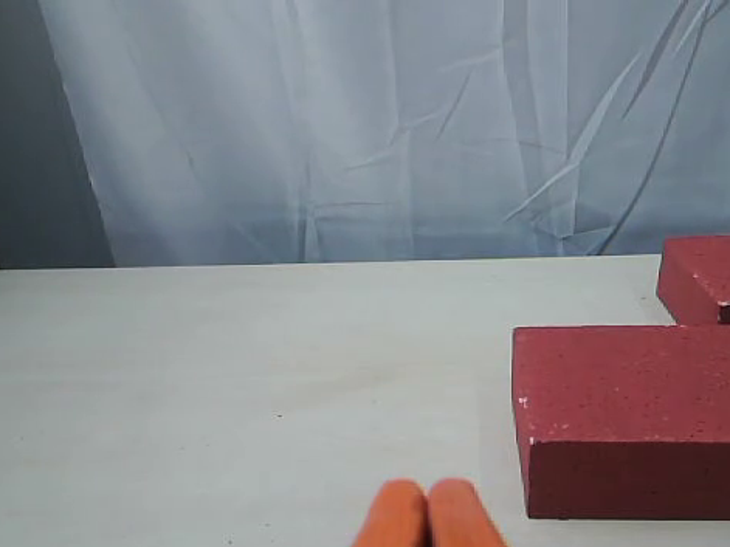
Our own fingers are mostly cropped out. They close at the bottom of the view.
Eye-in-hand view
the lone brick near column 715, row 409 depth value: 390 mm
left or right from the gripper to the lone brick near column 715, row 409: Right
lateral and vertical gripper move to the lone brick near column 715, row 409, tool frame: Right by 149 mm and down by 99 mm
